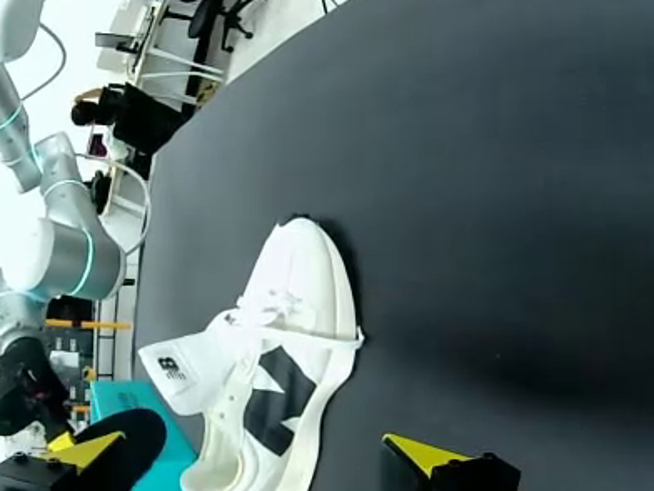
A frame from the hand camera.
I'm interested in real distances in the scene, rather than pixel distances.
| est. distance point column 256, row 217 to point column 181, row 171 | 41 cm |
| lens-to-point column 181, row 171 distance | 77 cm |
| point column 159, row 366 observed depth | 22 cm |
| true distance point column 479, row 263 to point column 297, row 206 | 22 cm |
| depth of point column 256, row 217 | 46 cm |
